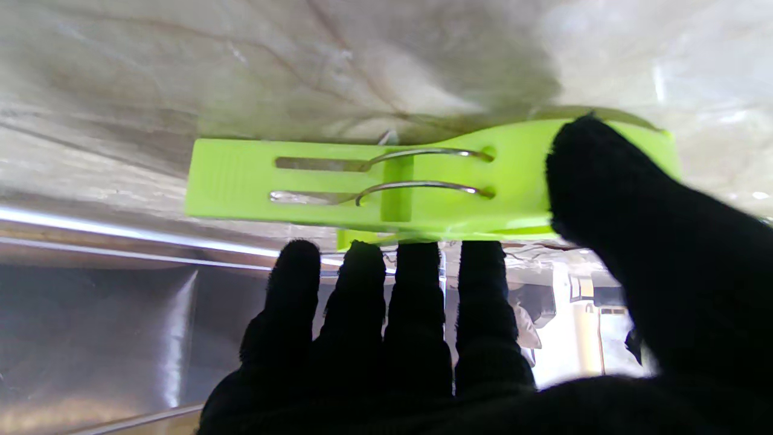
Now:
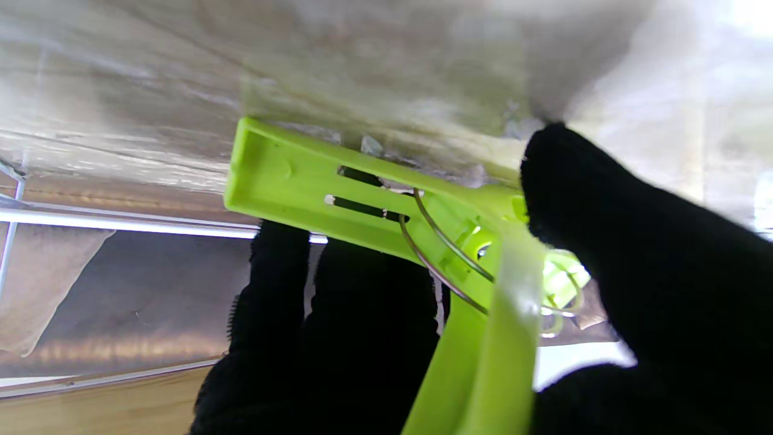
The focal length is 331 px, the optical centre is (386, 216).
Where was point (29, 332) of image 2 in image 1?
out of view
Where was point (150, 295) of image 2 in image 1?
[23, 351]
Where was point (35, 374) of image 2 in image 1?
out of view
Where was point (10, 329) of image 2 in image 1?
out of view
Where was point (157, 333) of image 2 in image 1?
[30, 399]
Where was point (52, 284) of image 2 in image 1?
out of view
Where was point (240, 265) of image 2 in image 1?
[150, 308]
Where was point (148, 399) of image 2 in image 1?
out of view
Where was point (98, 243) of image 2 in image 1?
out of view
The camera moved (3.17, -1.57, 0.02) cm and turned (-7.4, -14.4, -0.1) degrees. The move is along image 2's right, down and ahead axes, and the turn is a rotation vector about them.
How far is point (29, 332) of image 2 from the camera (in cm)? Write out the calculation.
Match in image 1: out of view, so can't triangulate
Depth ≈ 38.7 cm
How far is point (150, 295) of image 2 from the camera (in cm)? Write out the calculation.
Match in image 1: (23, 351)
Lens distortion: too large to triangulate
Depth ≈ 44.7 cm
